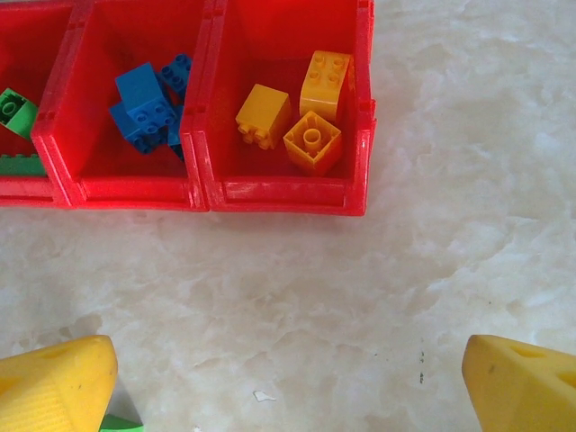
> Which way would a fan aimed from the green brick at [19, 166] at the blue brick at [142, 94] push the air, left or right as seen by the camera?
right
> Which side of the blue brick at [142, 94], right or left in the camera view, faces away from the small green lego at [19, 112]?
right
> Which direction, left or right, do you sweep the green brick at [19, 166] to get it closer to the gripper, as the camera sees it?
right
> If only the left half of the picture were blacked out, would the small green lego at [19, 112] be mostly blacked out too?
yes
